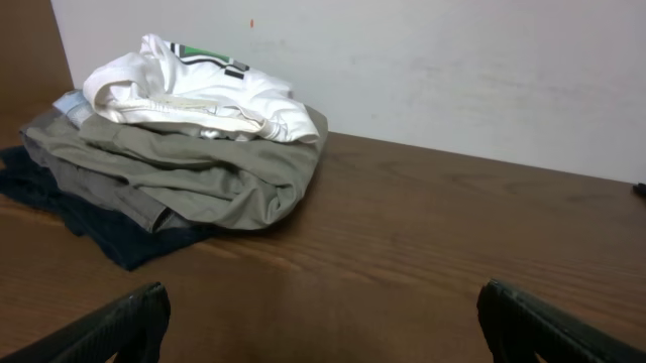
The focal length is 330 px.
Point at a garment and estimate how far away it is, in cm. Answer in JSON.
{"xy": [176, 89], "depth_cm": 39.3}
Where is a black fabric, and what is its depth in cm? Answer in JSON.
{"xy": [131, 246], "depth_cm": 29.9}
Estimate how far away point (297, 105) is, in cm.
39.7
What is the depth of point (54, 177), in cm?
35.1
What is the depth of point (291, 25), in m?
0.527
